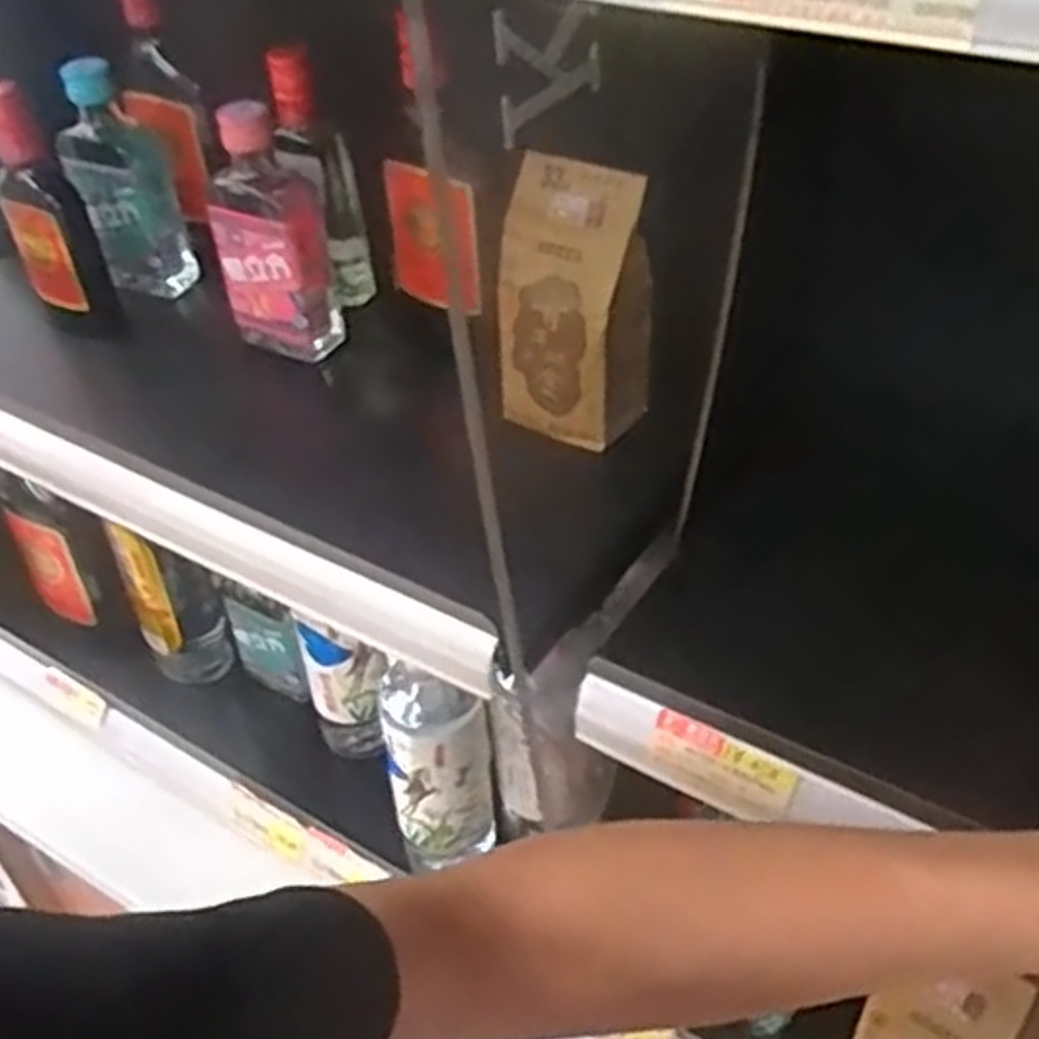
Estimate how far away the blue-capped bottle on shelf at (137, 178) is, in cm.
73.0
